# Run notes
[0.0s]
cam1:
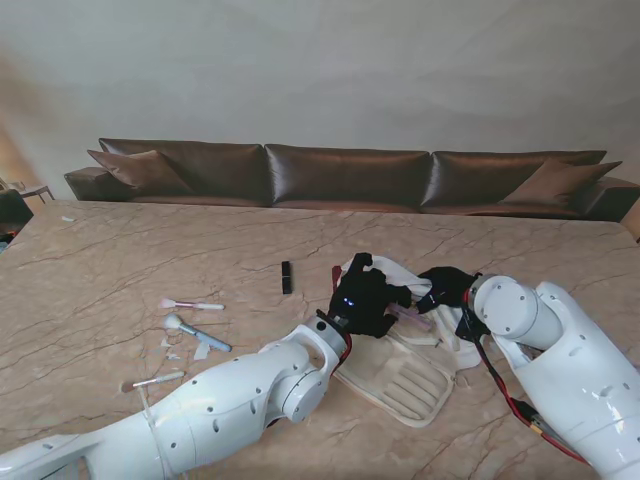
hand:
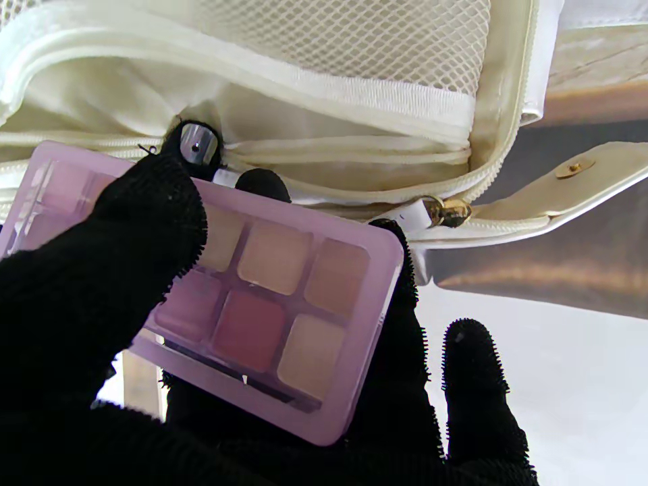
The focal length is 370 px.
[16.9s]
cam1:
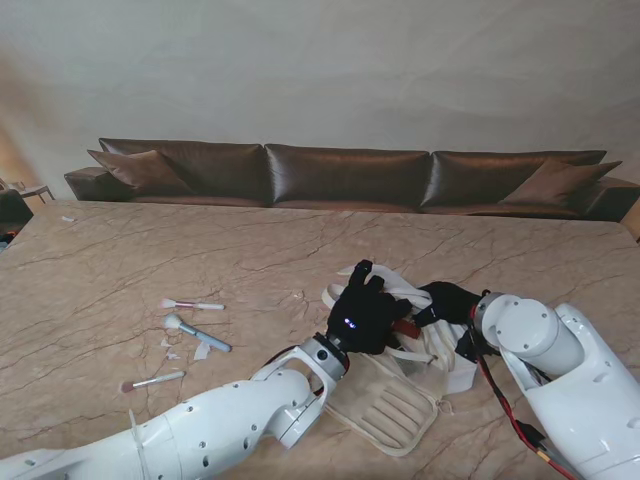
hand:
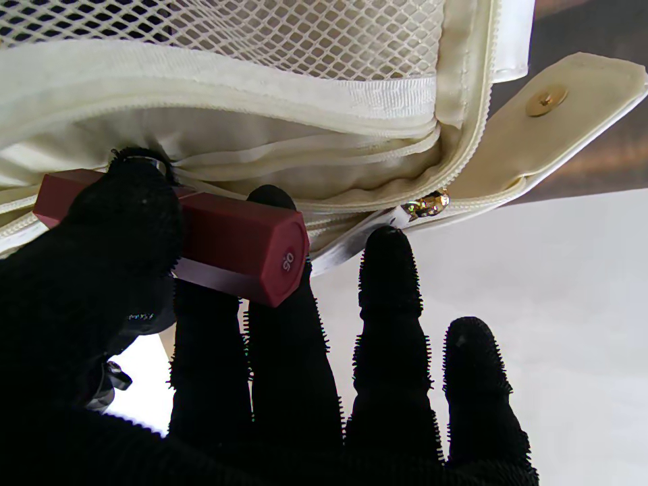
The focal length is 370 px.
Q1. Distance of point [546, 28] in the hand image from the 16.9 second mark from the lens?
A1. roughly 38.4 cm

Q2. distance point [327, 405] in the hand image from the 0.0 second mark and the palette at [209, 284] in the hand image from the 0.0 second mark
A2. roughly 4.7 cm

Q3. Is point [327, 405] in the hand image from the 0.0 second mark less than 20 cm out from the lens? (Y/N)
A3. Y

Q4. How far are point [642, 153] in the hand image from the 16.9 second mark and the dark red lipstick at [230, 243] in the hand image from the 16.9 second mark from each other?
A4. roughly 42.1 cm

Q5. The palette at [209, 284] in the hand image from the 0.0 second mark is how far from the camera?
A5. roughly 10.5 cm

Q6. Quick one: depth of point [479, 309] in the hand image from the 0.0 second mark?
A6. roughly 42.7 cm

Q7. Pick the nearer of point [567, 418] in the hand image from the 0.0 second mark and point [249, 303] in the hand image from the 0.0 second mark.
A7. point [249, 303] in the hand image from the 0.0 second mark

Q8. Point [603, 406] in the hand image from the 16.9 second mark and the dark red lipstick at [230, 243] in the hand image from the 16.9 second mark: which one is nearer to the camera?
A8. the dark red lipstick at [230, 243] in the hand image from the 16.9 second mark

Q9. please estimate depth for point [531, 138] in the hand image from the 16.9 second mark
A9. roughly 13.6 cm

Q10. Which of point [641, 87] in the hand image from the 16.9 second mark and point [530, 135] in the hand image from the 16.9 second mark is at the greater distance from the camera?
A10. point [530, 135] in the hand image from the 16.9 second mark

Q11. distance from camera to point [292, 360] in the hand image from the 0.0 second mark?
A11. roughly 9.9 cm

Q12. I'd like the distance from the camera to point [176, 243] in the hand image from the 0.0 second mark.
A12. roughly 7.6 cm

